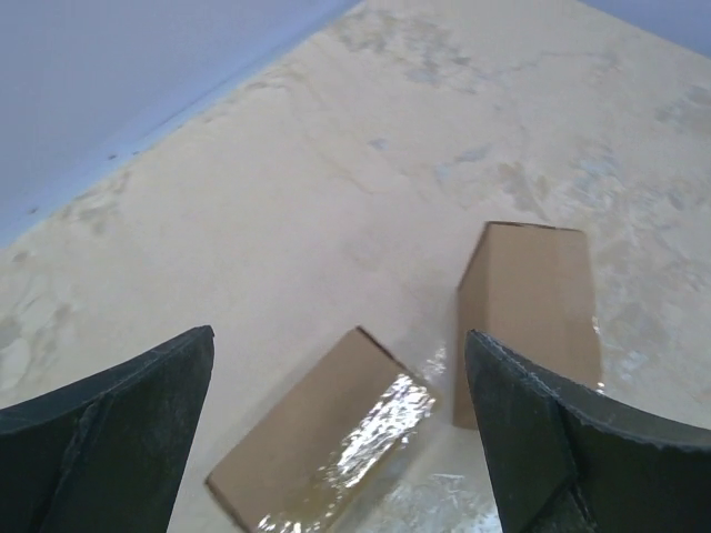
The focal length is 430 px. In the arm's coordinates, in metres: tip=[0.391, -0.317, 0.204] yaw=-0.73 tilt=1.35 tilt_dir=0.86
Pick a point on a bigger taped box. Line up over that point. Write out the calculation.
Bigger taped box: at (300, 466)
Spot straight below the gripper: (359, 399)
Gap right in the picture ~ -0.029 m
Gap up in the picture ~ -0.032 m
Picture right, in the arm's axes = (cos(yaw), sin(yaw)) = (cos(-0.73), sin(-0.73)) = (0.745, -0.667)
Picture up, in the arm's axes = (-sin(yaw), cos(yaw)) = (0.667, 0.745)
Move = gap right * picture right + gap up * picture up = -0.029 * (0.745, -0.667) + (-0.032) * (0.667, 0.745) = (-0.043, -0.004) m
New position = tip + move = (0.391, -0.317) + (-0.043, -0.004) = (0.348, -0.321) m
Length of the move = sqrt((-0.043)**2 + (-0.004)**2) = 0.043 m
Lined up to begin with (within 0.02 m)? 0.043 >= 0.02, so no
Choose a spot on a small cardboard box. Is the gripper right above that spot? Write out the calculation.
Small cardboard box: at (527, 291)
Spot straight below the gripper: (359, 399)
Gap right in the picture ~ 0.097 m
Gap up in the picture ~ 0.059 m
Picture right, in the arm's axes = (cos(yaw), sin(yaw)) = (cos(-0.73), sin(-0.73)) = (0.745, -0.667)
Picture up, in the arm's axes = (-sin(yaw), cos(yaw)) = (0.667, 0.745)
Move = gap right * picture right + gap up * picture up = 0.097 * (0.745, -0.667) + 0.059 * (0.667, 0.745) = (0.112, -0.021) m
New position = tip + move = (0.391, -0.317) + (0.112, -0.021) = (0.503, -0.338) m
Length of the move = sqrt(0.112**2 + (-0.021)**2) = 0.114 m
Lined up (within 0.02 m)? 0.114 >= 0.02, so no
